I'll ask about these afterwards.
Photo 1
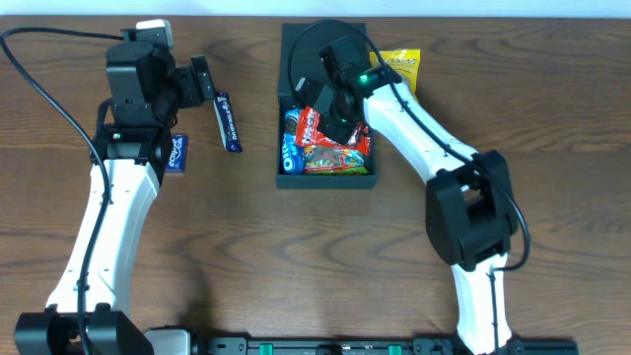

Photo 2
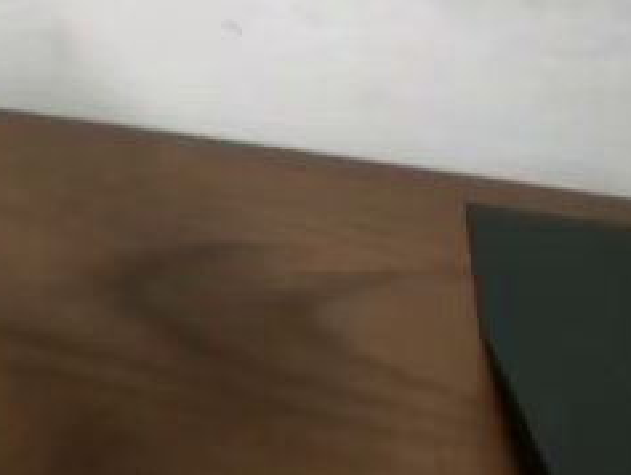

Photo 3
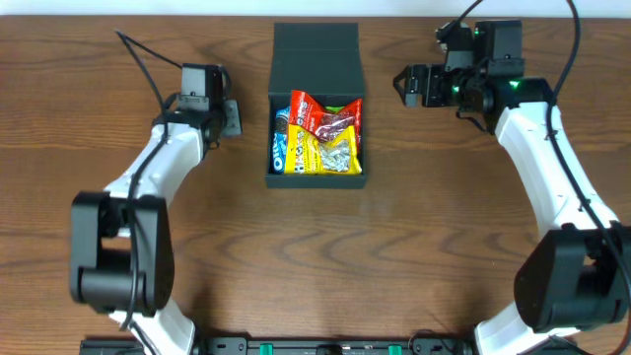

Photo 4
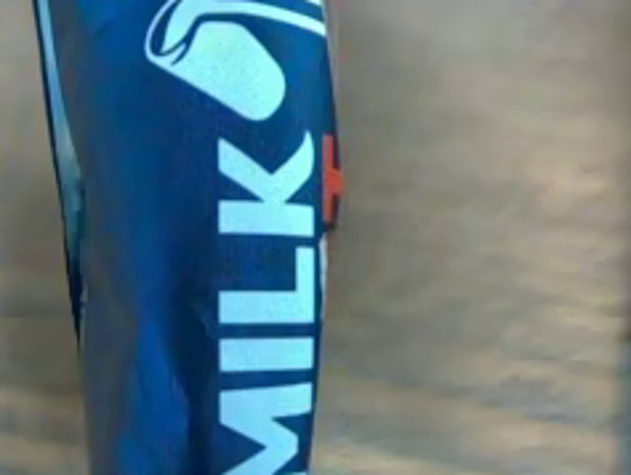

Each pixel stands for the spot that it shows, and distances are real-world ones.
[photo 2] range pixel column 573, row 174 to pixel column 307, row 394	24.2 cm.
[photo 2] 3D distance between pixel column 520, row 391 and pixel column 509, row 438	2.8 cm.
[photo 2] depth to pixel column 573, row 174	54.3 cm.
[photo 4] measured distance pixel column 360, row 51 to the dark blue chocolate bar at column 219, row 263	12.5 cm.
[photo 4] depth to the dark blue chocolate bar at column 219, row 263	6.8 cm.
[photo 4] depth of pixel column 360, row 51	18.6 cm.
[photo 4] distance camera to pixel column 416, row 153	18.4 cm.
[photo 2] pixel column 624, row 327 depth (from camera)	45.1 cm.
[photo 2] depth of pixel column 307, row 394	39.0 cm.
